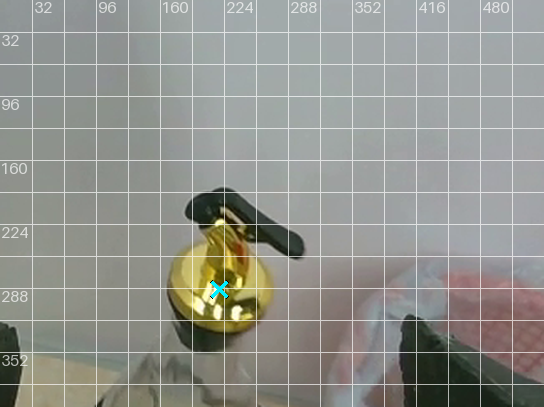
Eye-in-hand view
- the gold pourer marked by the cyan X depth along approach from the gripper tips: 1.8 in
